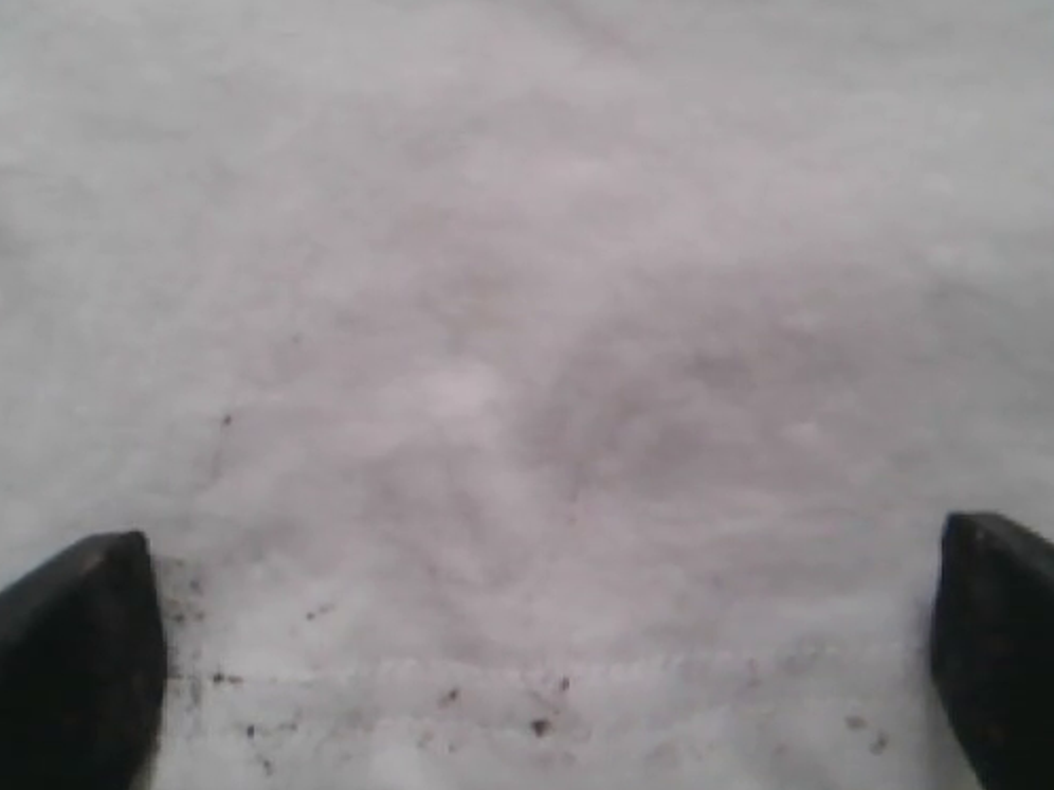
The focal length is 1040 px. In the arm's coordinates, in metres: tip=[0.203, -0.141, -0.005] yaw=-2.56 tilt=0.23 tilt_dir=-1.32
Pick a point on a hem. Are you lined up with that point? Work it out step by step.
Hem: at (536, 782)
Going straight down, the gripper lands at: (543, 586)
Error right in the picture ~ -0.002 m
Error up in the picture ~ -0.021 m
Picture right, in the arm's axes = (cos(yaw), sin(yaw)) = (cos(-2.56), sin(-2.56)) = (-0.836, -0.549)
Picture up, in the arm's axes = (-sin(yaw), cos(yaw)) = (0.549, -0.836)
Move = error right * picture right + error up * picture up = -0.002 * (-0.836, -0.549) + (-0.021) * (0.549, -0.836) = (-0.010, 0.019) m
New position = tip + move = (0.203, -0.141) + (-0.010, 0.019) = (0.193, -0.122) m
Distance to move = sqrt((-0.010)**2 + 0.019**2) = 0.021 m
Lined up (within 0.02 m)? 0.021 >= 0.02, so no
